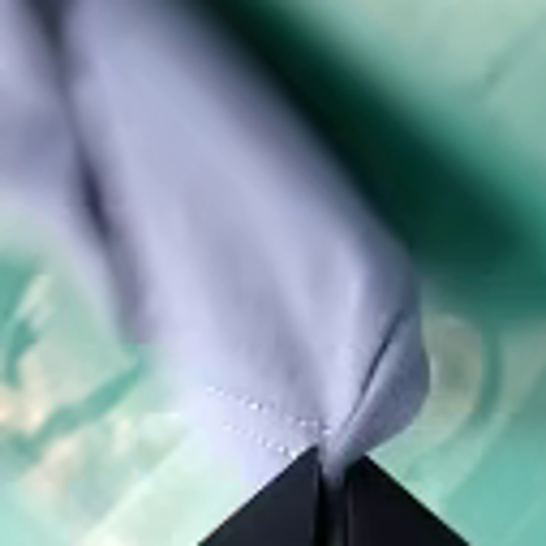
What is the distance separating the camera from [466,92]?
14.5 cm

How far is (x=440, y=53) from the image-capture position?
14.3 cm

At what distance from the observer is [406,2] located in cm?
14.1

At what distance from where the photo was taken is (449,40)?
14.1cm

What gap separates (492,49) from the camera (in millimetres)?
138

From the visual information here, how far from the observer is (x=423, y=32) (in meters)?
0.14
